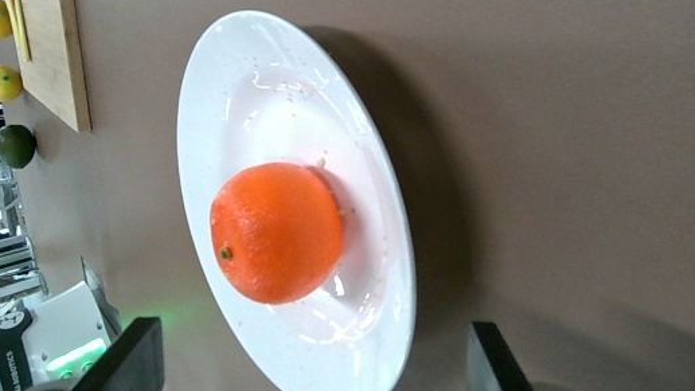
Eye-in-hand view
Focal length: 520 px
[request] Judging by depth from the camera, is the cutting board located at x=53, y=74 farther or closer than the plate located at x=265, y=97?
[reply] Farther
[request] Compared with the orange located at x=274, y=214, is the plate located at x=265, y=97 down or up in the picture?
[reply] Up
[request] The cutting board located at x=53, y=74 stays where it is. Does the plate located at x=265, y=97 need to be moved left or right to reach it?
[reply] Left
